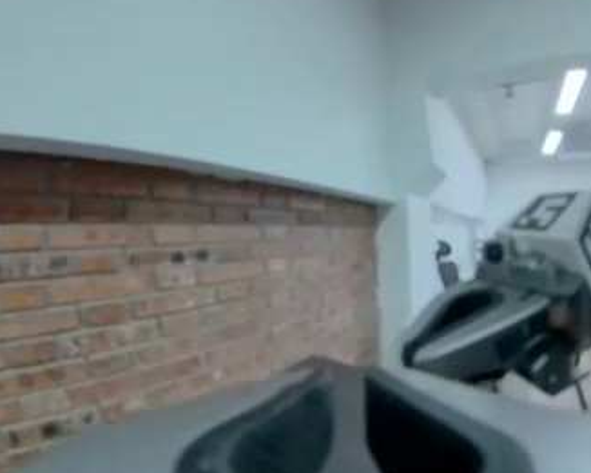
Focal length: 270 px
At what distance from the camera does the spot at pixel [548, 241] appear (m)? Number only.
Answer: 0.147
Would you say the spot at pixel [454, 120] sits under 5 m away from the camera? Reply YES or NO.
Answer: YES.
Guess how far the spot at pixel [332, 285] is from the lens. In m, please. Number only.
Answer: 1.127
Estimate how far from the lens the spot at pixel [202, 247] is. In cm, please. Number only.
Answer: 72.9
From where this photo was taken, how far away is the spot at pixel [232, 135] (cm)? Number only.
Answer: 65.9
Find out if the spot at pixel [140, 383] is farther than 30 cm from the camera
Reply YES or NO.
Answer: YES.
